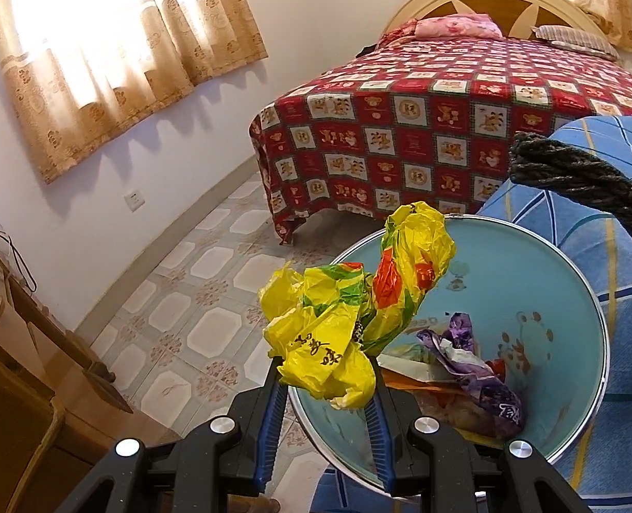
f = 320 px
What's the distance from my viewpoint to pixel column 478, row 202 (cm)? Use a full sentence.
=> Measured from the camera, pixel column 478, row 202 is 77.0 centimeters away.
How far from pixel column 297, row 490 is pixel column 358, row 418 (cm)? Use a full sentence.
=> In the real scene, pixel column 358, row 418 and pixel column 297, row 490 are separated by 52.2 centimeters, point to point.
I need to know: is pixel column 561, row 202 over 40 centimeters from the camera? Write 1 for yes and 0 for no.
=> 0
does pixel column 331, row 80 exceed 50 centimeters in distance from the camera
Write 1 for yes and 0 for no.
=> 1
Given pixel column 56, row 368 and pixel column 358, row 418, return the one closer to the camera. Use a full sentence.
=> Between pixel column 56, row 368 and pixel column 358, row 418, the one that comes first in depth is pixel column 358, row 418.
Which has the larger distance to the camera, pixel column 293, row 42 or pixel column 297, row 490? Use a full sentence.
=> Given pixel column 293, row 42 and pixel column 297, row 490, the farther one from the lens is pixel column 293, row 42.
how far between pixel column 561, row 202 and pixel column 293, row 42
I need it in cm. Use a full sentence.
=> The direct distance between pixel column 561, row 202 and pixel column 293, row 42 works out to 248.2 centimeters.
